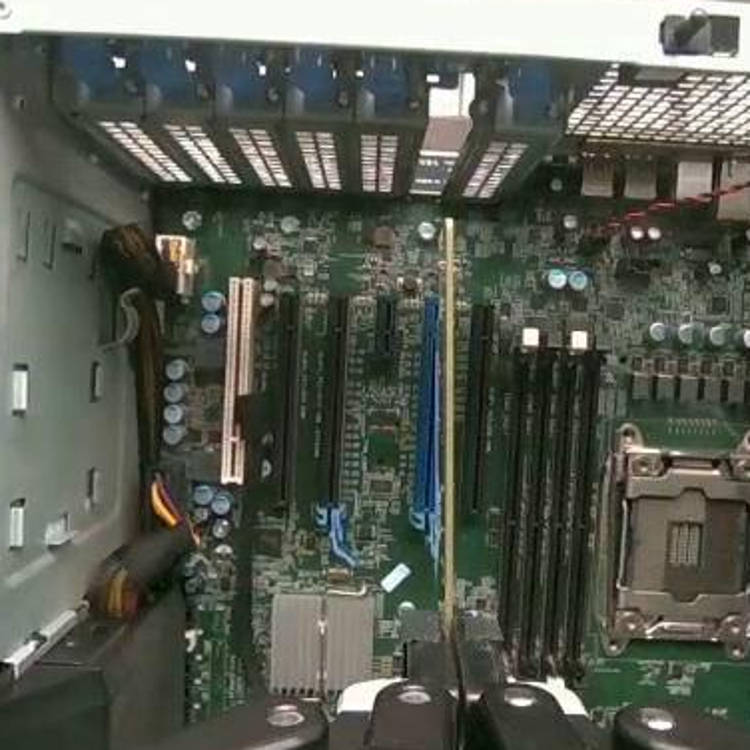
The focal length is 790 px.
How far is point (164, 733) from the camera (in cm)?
29.3
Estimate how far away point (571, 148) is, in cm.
30.9
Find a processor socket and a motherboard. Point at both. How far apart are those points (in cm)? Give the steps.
Processor socket: pixel (687, 511), depth: about 34.3 cm
Motherboard: pixel (675, 375), depth: about 34.3 cm
Offset across the image: about 6.0 cm
Depth offset = 34.3 - 34.3 = 0.0 cm
Distance = sqrt(offset across the image^2 + depth offset^2) = sqrt(6.0^2 + 0.0^2) = 6.0 cm
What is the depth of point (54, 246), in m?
0.24
